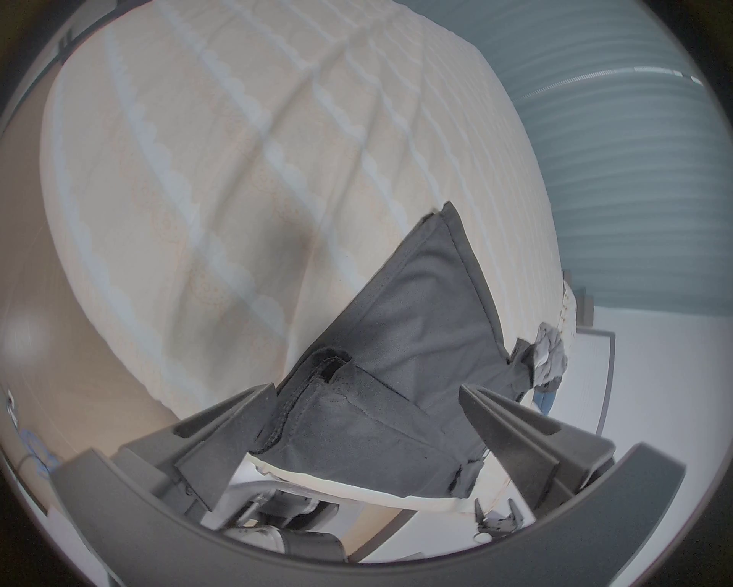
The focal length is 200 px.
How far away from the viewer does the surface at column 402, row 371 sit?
Looks like 18.7 centimeters.
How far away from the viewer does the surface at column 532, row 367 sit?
Looks like 41.4 centimeters.
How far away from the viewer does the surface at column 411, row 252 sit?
Looks like 18.9 centimeters.
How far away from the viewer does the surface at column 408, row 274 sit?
Looks like 18.8 centimeters.
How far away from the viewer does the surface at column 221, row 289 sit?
Looks like 11.1 centimeters.
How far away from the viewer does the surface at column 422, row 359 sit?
Looks like 20.1 centimeters.
